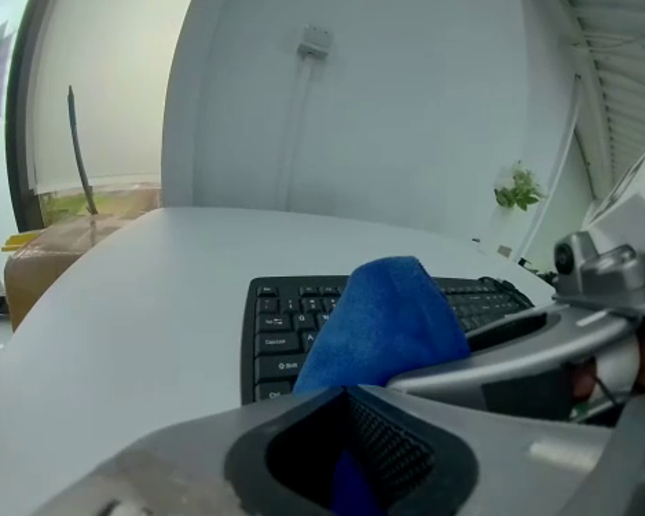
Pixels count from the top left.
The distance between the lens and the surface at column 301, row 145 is 0.603 m.
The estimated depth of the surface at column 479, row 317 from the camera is 0.196 m.
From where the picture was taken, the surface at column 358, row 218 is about 0.765 m away.
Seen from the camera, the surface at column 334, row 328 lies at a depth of 0.111 m.
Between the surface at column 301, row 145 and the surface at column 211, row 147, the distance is 0.262 m.
